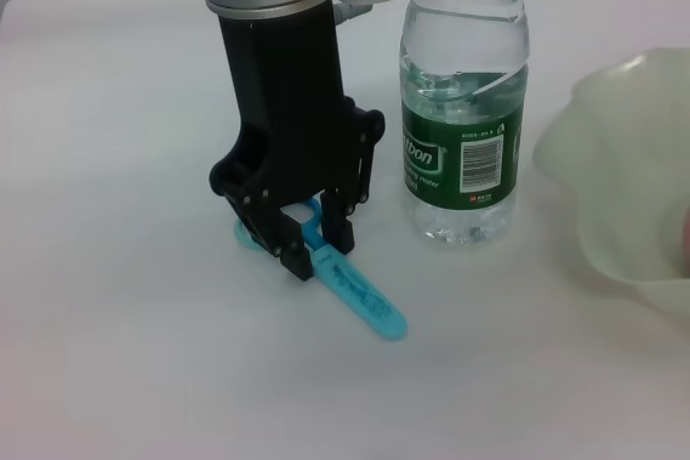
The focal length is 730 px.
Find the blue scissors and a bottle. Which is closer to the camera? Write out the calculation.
Blue scissors: pixel (332, 268), depth ≈ 37.7 cm
Bottle: pixel (465, 40), depth ≈ 32.4 cm
Depths: 32.4 < 37.7
Closer: bottle
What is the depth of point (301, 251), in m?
0.356
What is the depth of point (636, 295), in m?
0.355
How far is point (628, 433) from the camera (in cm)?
30.0
